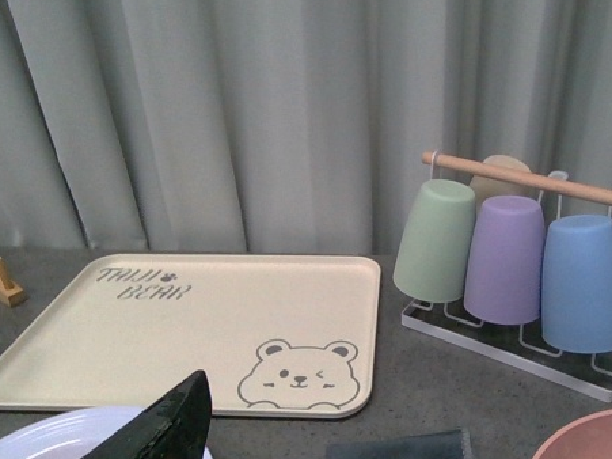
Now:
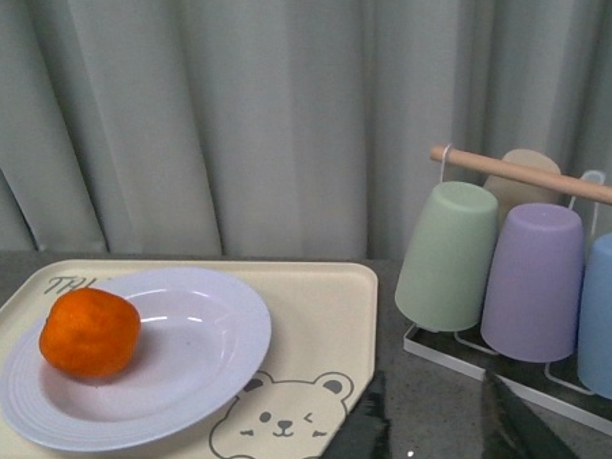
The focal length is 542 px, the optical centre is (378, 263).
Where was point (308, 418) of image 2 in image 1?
[320, 375]
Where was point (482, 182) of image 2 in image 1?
[466, 180]
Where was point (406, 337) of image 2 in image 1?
[403, 314]
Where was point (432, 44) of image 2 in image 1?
[425, 68]
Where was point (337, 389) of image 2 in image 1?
[344, 353]
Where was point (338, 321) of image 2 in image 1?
[346, 302]
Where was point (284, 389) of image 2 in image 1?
[300, 353]
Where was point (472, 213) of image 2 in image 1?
[454, 202]
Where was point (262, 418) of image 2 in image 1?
[281, 374]
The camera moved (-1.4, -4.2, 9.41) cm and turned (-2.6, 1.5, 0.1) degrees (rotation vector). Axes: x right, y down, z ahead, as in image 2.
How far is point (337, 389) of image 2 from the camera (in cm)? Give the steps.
Same point in image 1: (344, 353)
Lens distortion: small
Without the rotation = (344, 353) rotated by (2.6, -1.5, -0.1) degrees = (330, 328)
Parallax in y = 328 - 389 = -61 px
Pixels from centre = 328 - 263 = 65 px
Depth = (focal length · move down - pixels from centre · move ahead) / parallax = (542 · (-4.2) - 65 · 9.41) / (-61) = (-2276.4 - 611.65) / (-61) = -2888.05 / (-61) = 47.3 cm
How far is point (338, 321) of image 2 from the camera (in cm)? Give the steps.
Same point in image 1: (346, 302)
Lens distortion: small
Without the rotation = (346, 302) rotated by (2.6, -1.5, -0.1) degrees = (332, 277)
Parallax in y = 277 - 321 = -44 px
Pixels from centre = 277 - 263 = 14 px
Depth = (focal length · move down - pixels from centre · move ahead) / parallax = (542 · (-4.2) - 14 · 9.41) / (-44) = (-2276.4 - 131.74) / (-44) = -2408.14 / (-44) = 54.7 cm
